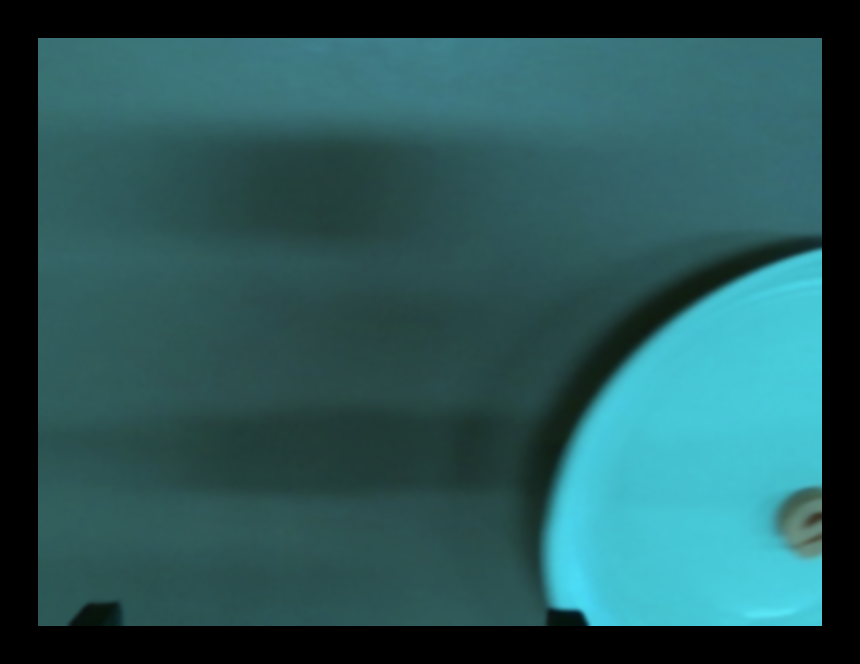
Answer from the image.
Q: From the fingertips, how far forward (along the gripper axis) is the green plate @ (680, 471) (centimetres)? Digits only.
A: 9.4
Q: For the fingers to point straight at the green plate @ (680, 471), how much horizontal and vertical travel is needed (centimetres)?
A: 11.7 right; 1.0 up
